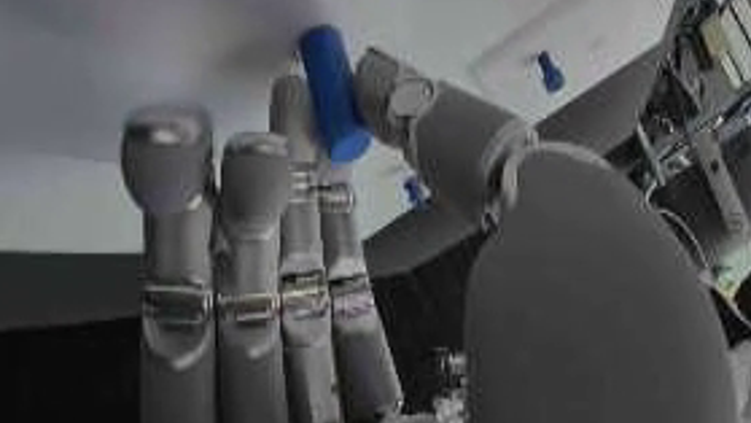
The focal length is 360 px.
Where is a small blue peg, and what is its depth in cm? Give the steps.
Position in the image: (329, 87)
Edge pixels: (315, 27), (351, 159)
Apparent span = sqrt((351 - 315)^2 + (159 - 27)^2) = 137 px
Physical span ≈ 4.3 cm
Distance from the camera = focal length * physical span / apparent span = 360 * 4.3 / 137 = 11.3 cm
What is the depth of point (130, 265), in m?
0.23
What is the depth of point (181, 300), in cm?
7.1
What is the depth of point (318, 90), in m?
0.12
